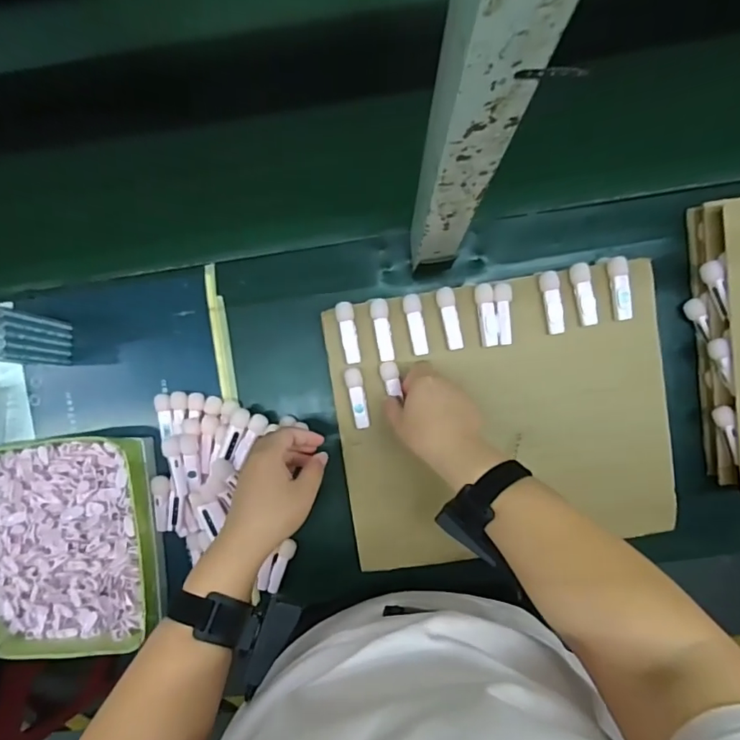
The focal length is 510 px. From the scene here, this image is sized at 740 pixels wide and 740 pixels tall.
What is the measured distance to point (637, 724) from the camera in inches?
11.09

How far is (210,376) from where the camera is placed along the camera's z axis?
0.590 metres

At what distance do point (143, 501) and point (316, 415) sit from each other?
215 millimetres

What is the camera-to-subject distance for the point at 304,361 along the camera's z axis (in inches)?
23.76

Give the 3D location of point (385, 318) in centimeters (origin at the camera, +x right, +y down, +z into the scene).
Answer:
(1.5, -5.2, 55.6)

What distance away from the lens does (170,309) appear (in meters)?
0.589

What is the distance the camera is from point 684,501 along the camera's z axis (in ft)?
1.854

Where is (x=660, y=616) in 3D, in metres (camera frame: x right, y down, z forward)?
(0.173, 0.148, 0.301)

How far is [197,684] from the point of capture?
34.8 cm

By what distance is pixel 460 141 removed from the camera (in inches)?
12.22

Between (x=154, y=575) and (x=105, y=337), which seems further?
(x=105, y=337)

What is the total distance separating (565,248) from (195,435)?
1.505 feet

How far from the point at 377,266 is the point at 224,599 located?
37.8 cm

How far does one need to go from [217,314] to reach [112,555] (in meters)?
0.292

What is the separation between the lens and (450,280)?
1.906ft

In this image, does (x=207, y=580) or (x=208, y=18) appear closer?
(x=207, y=580)

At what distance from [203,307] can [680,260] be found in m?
0.530

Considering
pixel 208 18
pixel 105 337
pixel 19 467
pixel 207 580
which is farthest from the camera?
pixel 208 18

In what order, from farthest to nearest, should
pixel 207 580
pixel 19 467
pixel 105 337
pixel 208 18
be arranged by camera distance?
pixel 208 18 → pixel 105 337 → pixel 19 467 → pixel 207 580

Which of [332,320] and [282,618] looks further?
[332,320]

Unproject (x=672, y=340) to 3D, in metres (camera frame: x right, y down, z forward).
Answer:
(0.329, -0.029, 0.583)

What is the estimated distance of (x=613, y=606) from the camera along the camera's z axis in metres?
0.318

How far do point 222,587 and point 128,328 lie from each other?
1.139 feet
